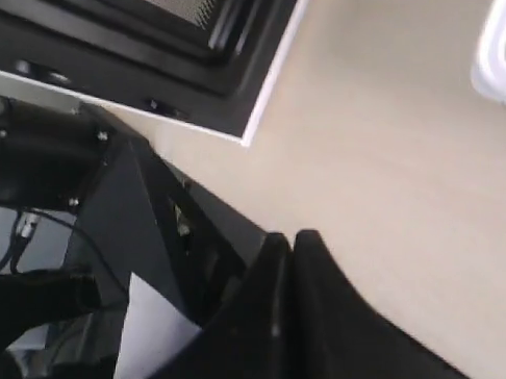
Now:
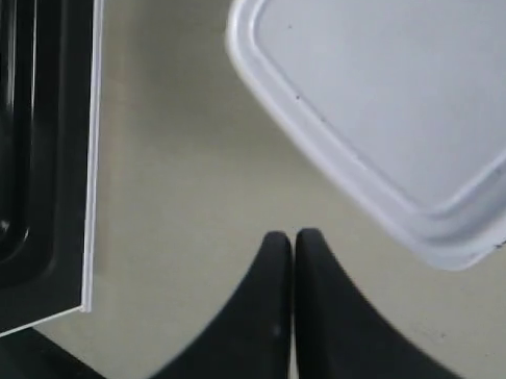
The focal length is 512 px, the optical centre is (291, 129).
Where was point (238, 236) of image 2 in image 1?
[410, 97]
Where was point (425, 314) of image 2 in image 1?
out of view
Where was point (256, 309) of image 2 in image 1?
on the gripper
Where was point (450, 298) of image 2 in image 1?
out of view
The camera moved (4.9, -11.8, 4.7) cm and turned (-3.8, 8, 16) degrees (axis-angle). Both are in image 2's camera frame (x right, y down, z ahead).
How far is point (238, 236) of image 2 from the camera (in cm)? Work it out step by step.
In image 1: (410, 97)
Lens distortion: small
Without the rotation = (410, 97) rotated by (3.8, -8, -16) degrees = (320, 43)
Disparity in y = 43 - 236 = -193 px
Pixels from centre = 43 - 129 = -86 px
Depth = (focal length * move down - pixels from centre * move ahead) / disparity = (512 * (-11.8) - (-86) * 4.7) / (-193) = (-6041.6 - (-404.2)) / (-193) = -5637.4 / (-193) = 29.2 cm
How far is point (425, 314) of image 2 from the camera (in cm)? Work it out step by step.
In image 1: out of view, so can't triangulate
Depth: about 23.2 cm
